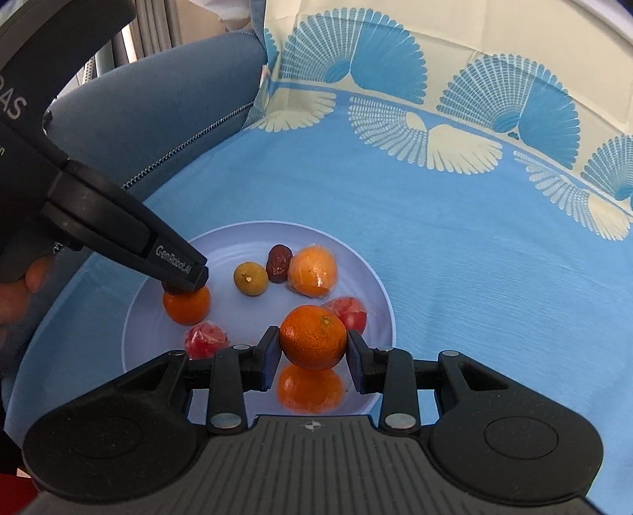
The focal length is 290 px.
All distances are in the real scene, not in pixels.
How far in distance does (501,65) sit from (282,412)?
555mm

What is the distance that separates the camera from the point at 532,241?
0.282m

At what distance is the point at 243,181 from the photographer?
13.87 inches

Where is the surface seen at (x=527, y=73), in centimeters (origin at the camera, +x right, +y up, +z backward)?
(34.9, 31.5, -31.5)

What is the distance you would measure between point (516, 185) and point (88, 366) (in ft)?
1.818

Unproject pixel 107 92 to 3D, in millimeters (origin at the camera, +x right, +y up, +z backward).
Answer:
(-254, 210, -248)

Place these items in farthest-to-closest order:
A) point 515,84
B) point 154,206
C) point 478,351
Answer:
point 515,84 > point 154,206 > point 478,351

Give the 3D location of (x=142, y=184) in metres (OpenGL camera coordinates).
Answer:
(-0.213, 0.099, -0.310)

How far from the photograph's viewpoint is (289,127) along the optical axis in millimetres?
448

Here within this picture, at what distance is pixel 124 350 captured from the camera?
0.176 m

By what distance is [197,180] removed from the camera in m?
0.348

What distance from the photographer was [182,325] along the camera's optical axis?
0.701 ft

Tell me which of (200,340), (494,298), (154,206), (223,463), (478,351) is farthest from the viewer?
(154,206)

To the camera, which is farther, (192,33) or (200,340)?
(192,33)

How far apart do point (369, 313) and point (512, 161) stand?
15.42 inches

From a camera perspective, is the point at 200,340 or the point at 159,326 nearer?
the point at 200,340

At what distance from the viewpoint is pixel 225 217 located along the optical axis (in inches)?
12.16

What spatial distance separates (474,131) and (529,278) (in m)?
0.301

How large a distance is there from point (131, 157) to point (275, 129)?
24.0 centimetres

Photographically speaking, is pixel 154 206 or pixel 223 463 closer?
pixel 223 463

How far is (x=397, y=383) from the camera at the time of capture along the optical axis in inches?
2.94

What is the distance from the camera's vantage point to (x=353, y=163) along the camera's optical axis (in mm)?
377

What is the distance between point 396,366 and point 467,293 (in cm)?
19.5
